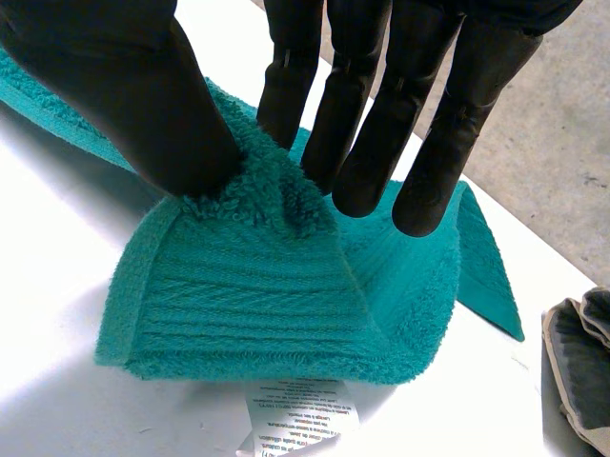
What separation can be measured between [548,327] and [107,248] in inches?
13.78

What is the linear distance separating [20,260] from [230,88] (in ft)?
0.87

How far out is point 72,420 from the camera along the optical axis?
11.5cm

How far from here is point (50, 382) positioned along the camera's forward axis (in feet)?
0.39

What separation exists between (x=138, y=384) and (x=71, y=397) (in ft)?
0.07

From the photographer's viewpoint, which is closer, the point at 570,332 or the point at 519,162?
the point at 570,332

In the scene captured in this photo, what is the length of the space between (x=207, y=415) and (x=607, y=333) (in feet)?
0.95

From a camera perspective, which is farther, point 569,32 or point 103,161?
point 569,32

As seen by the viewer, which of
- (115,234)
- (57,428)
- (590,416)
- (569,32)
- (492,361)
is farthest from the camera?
(569,32)

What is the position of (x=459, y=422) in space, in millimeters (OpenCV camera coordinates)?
(85, 106, 199)

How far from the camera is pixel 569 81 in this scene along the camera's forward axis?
52.1 cm

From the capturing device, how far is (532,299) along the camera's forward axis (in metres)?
0.38

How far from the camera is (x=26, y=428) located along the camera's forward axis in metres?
0.11

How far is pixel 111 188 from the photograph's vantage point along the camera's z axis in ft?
0.62

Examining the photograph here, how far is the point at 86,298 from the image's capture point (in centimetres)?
14.4

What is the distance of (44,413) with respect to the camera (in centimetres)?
11.3

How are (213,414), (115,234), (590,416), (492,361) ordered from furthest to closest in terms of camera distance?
1. (492,361)
2. (590,416)
3. (115,234)
4. (213,414)

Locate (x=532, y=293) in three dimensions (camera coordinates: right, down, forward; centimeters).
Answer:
(23.9, 7.1, 38.7)

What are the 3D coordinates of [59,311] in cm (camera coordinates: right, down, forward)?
(-8.8, 3.2, 13.6)

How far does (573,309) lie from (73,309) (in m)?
0.37

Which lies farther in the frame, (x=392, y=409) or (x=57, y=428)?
(x=392, y=409)

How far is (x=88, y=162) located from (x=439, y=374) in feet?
0.75

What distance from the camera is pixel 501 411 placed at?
223mm
